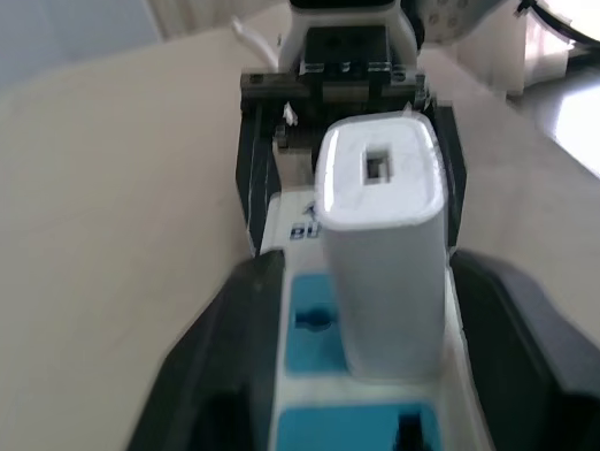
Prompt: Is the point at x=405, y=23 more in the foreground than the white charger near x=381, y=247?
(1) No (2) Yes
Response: 1

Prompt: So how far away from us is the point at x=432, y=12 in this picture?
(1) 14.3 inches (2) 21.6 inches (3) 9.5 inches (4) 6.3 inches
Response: 3

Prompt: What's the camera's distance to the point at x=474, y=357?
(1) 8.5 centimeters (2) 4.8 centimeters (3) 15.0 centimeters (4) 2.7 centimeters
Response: 1

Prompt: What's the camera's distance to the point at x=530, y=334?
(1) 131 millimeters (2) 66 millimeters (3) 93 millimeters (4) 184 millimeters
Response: 2

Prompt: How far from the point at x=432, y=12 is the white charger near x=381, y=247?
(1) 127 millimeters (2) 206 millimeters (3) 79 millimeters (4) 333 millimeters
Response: 2

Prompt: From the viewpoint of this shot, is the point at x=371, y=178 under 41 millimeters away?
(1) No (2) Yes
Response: 1

